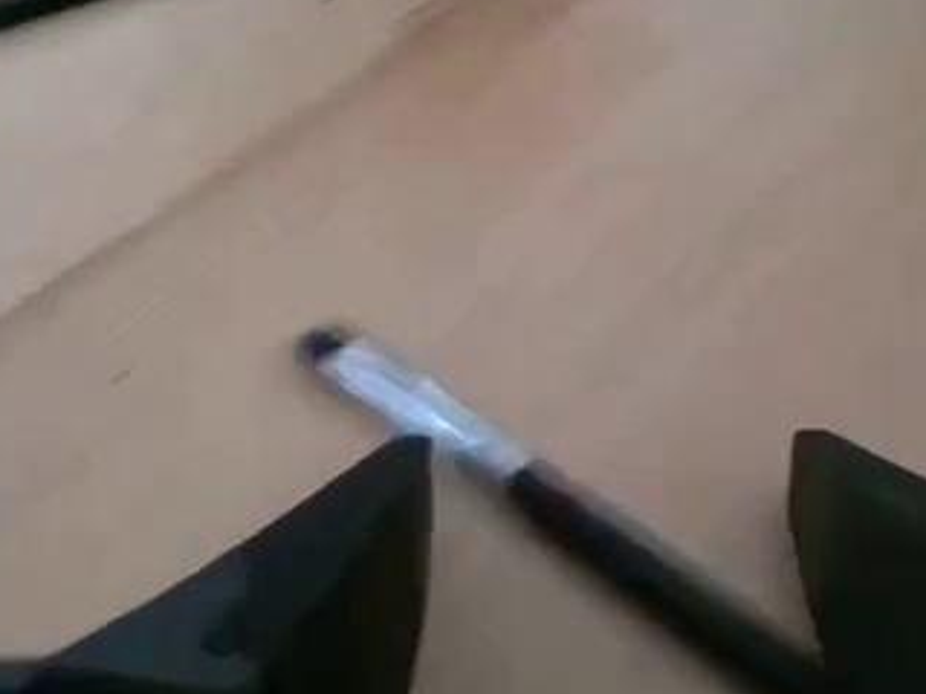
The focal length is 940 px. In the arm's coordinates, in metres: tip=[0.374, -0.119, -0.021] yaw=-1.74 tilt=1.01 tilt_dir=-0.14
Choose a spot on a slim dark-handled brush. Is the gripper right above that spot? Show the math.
Slim dark-handled brush: pixel (554, 501)
Going straight down, the gripper lands at: (617, 486)
Gap right in the picture: about -0.008 m
Gap up in the picture: about -0.002 m
Picture right, in the arm's axes = (cos(yaw), sin(yaw)) = (cos(-1.74), sin(-1.74)) = (-0.168, -0.986)
Picture up, in the arm's axes = (-sin(yaw), cos(yaw)) = (0.986, -0.168)
Move = gap right * picture right + gap up * picture up = -0.008 * (-0.168, -0.986) + (-0.002) * (0.986, -0.168) = (-0.001, 0.008) m
Target = tip + move = (0.374, -0.119) + (-0.001, 0.008) = (0.373, -0.111) m
Length of the move = sqrt((-0.001)^2 + 0.008^2) = 0.008 m
Lined up (within 0.02 m)? 0.008 < 0.02, so yes
